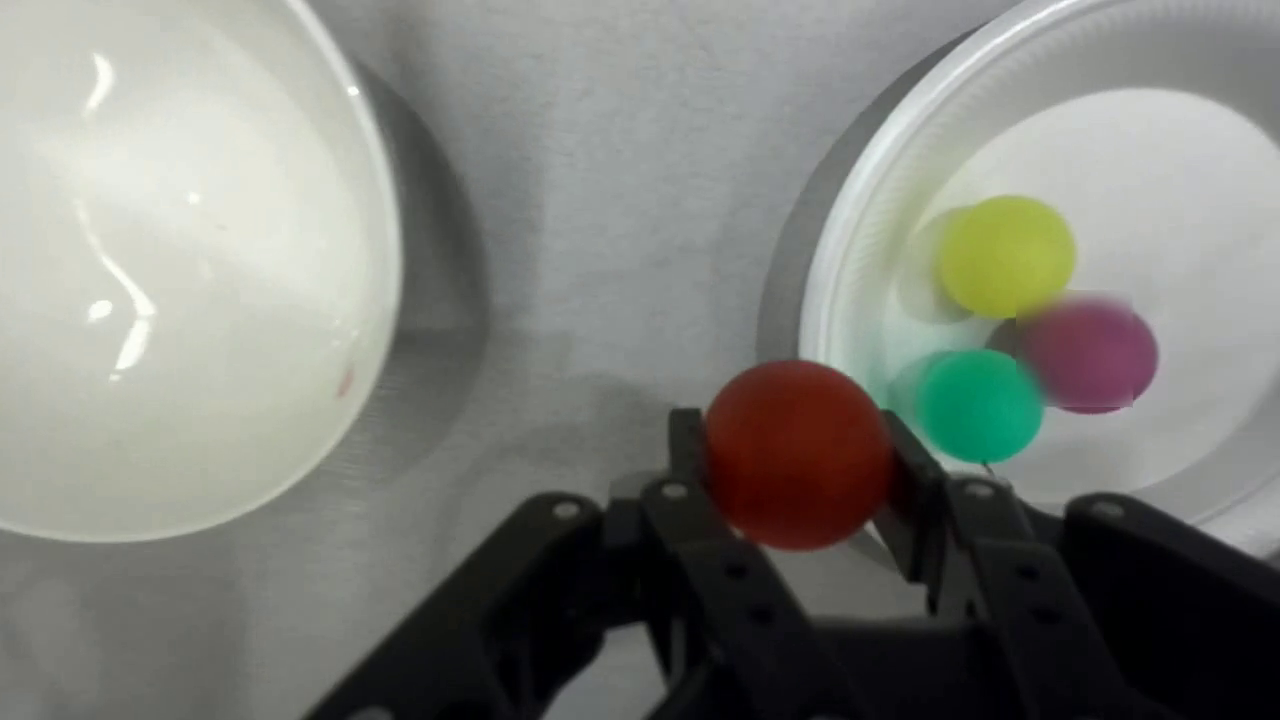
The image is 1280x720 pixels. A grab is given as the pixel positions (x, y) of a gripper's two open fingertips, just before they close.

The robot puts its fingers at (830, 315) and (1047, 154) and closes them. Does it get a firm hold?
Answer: No

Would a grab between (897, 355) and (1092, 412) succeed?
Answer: Yes

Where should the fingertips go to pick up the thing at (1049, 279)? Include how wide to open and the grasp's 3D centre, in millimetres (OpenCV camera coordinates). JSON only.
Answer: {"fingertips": [[922, 452], [1079, 256]], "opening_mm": 87, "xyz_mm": [128, -2, 266]}

